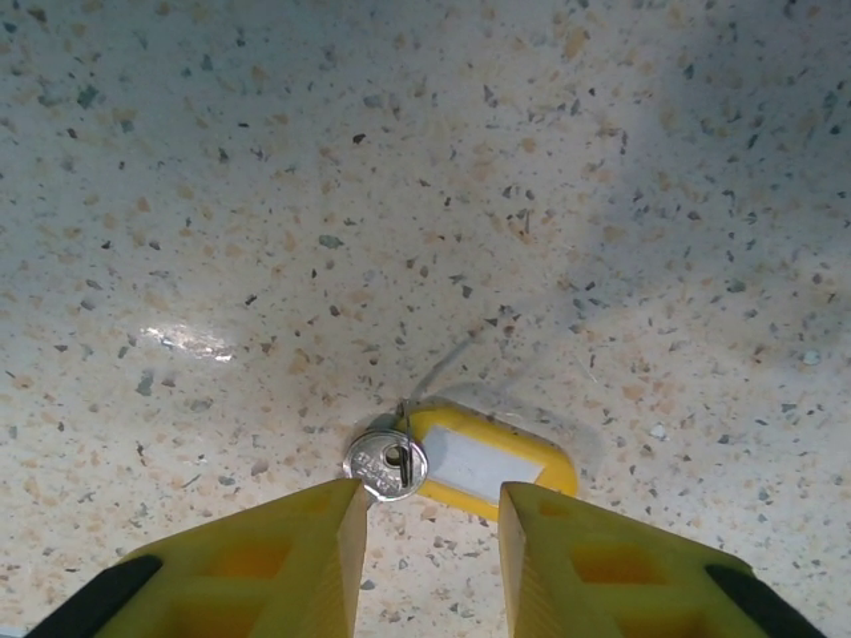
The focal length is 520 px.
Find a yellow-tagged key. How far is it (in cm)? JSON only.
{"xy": [476, 452], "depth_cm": 11.6}
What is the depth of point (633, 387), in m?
0.120
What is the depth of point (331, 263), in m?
0.102
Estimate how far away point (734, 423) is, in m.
0.127
